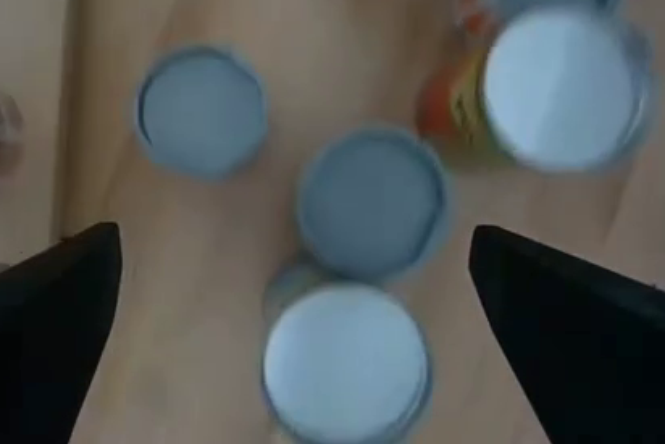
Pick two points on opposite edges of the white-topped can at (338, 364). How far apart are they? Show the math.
Actual span ~ 6.8 cm
Edge pixels: (262, 364), (428, 364)
Span in pixels = 428 - 262 = 166 px
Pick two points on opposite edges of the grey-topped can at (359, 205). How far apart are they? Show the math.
Actual span ~ 6.6 cm
Edge pixels: (296, 205), (447, 205)
Span in pixels = 447 - 296 = 151 px
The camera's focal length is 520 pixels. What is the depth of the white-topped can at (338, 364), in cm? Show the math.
Depth = focal length * actual span / span in pixels = 520 * 6.8 / 166 = 21.3 cm
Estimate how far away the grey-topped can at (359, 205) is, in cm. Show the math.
Depth = focal length * actual span / span in pixels = 520 * 6.6 / 151 = 22.7 cm
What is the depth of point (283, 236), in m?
0.302
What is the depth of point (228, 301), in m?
0.301
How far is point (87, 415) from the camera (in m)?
0.300
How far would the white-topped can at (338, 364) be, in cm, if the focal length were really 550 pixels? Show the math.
Depth = focal length * actual span / span in pixels = 550 * 6.8 / 166 = 22.5 cm
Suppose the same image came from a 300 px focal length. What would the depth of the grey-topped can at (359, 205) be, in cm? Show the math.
Depth = focal length * actual span / span in pixels = 300 * 6.6 / 151 = 13.1 cm
